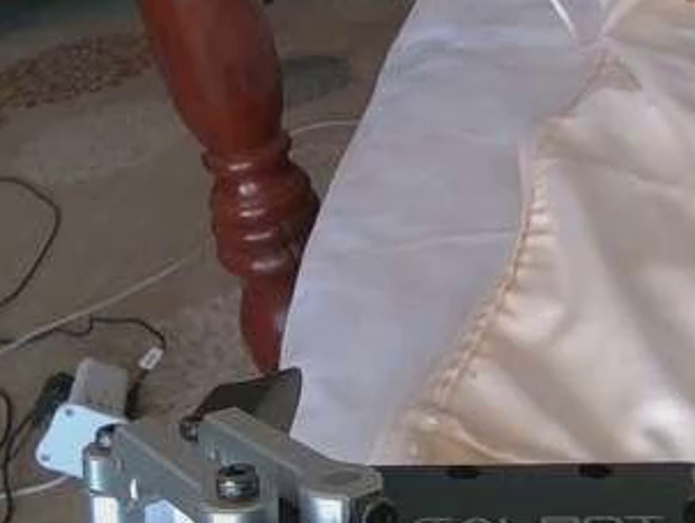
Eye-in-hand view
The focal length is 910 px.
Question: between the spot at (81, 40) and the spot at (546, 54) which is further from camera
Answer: The spot at (81, 40) is further away.

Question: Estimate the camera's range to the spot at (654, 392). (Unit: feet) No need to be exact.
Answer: Somewhere near 1 ft.

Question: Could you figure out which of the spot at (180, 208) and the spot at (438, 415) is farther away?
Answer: The farther one is the spot at (180, 208).

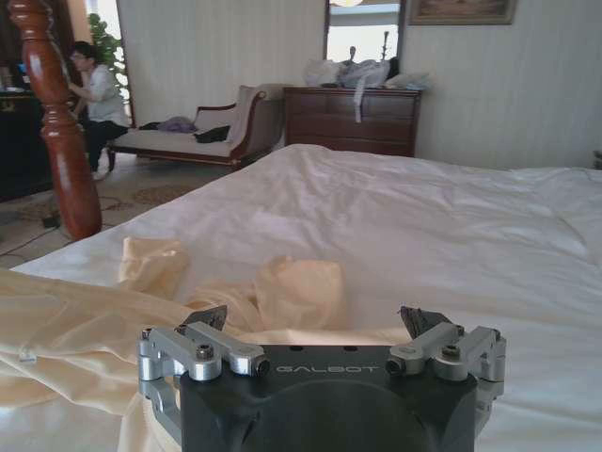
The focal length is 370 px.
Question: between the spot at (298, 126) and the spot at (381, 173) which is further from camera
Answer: The spot at (298, 126) is further away.

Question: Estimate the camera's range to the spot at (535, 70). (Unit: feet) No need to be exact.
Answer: Somewhere near 10 ft.

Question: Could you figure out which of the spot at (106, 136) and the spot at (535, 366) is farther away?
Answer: The farther one is the spot at (106, 136).

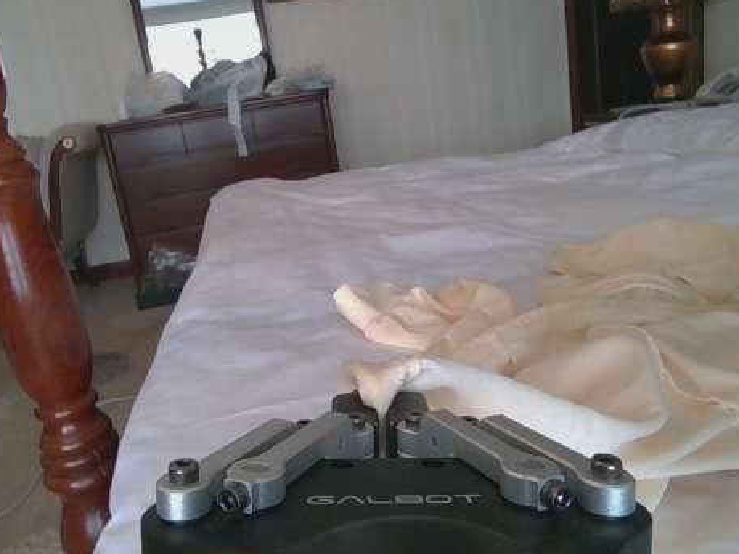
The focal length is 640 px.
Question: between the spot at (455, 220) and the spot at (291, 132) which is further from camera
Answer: The spot at (291, 132) is further away.

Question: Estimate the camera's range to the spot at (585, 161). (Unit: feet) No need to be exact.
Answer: Somewhere near 5 ft.

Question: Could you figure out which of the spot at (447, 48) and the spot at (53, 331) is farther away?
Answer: The farther one is the spot at (447, 48).

